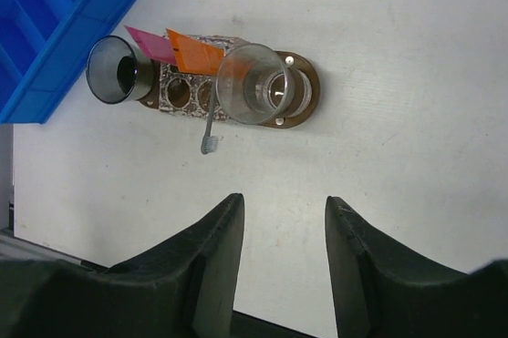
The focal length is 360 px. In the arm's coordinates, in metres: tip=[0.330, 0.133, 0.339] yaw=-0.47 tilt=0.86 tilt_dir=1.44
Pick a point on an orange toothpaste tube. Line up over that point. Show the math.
Orange toothpaste tube: at (196, 51)
Going straight down, the gripper lands at: (378, 154)
Gap right in the picture: about -0.171 m
Gap up in the picture: about 0.111 m
Picture right, in the arm's axes = (cos(yaw), sin(yaw)) = (cos(-0.47), sin(-0.47)) = (0.892, -0.453)
Picture up, in the arm's axes = (-sin(yaw), cos(yaw)) = (0.453, 0.892)
Move = gap right * picture right + gap up * picture up = -0.171 * (0.892, -0.453) + 0.111 * (0.453, 0.892) = (-0.102, 0.176) m
New position = tip + move = (0.330, 0.133) + (-0.102, 0.176) = (0.228, 0.309) m
Distance to move = sqrt((-0.102)^2 + 0.176^2) = 0.203 m
Lined up already (within 0.02 m)? 0.203 >= 0.02, so no
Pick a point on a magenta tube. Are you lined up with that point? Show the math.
Magenta tube: at (150, 43)
Going straight down, the gripper lands at: (378, 154)
Gap right in the picture: about -0.218 m
Gap up in the picture: about 0.120 m
Picture right, in the arm's axes = (cos(yaw), sin(yaw)) = (cos(-0.47), sin(-0.47)) = (0.892, -0.453)
Picture up, in the arm's axes = (-sin(yaw), cos(yaw)) = (0.453, 0.892)
Move = gap right * picture right + gap up * picture up = -0.218 * (0.892, -0.453) + 0.120 * (0.453, 0.892) = (-0.140, 0.206) m
New position = tip + move = (0.330, 0.133) + (-0.140, 0.206) = (0.190, 0.339) m
Distance to move = sqrt((-0.140)^2 + 0.206^2) = 0.249 m
Lined up (within 0.02 m)? 0.249 >= 0.02, so no
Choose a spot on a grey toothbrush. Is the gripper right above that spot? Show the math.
Grey toothbrush: at (208, 142)
Going straight down, the gripper lands at: (378, 154)
Gap right in the picture: about -0.158 m
Gap up in the picture: about 0.016 m
Picture right, in the arm's axes = (cos(yaw), sin(yaw)) = (cos(-0.47), sin(-0.47)) = (0.892, -0.453)
Picture up, in the arm's axes = (-sin(yaw), cos(yaw)) = (0.453, 0.892)
Move = gap right * picture right + gap up * picture up = -0.158 * (0.892, -0.453) + 0.016 * (0.453, 0.892) = (-0.134, 0.086) m
New position = tip + move = (0.330, 0.133) + (-0.134, 0.086) = (0.196, 0.219) m
Distance to move = sqrt((-0.134)^2 + 0.086^2) = 0.159 m
Lined up (within 0.02 m)? 0.159 >= 0.02, so no
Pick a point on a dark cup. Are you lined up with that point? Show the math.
Dark cup: at (114, 73)
Going straight down, the gripper lands at: (378, 154)
Gap right in the picture: about -0.336 m
Gap up in the picture: about 0.104 m
Picture right, in the arm's axes = (cos(yaw), sin(yaw)) = (cos(-0.47), sin(-0.47)) = (0.892, -0.453)
Picture up, in the arm's axes = (-sin(yaw), cos(yaw)) = (0.453, 0.892)
Move = gap right * picture right + gap up * picture up = -0.336 * (0.892, -0.453) + 0.104 * (0.453, 0.892) = (-0.253, 0.245) m
New position = tip + move = (0.330, 0.133) + (-0.253, 0.245) = (0.077, 0.378) m
Distance to move = sqrt((-0.253)^2 + 0.245^2) = 0.352 m
Lined up (within 0.02 m)? 0.352 >= 0.02, so no
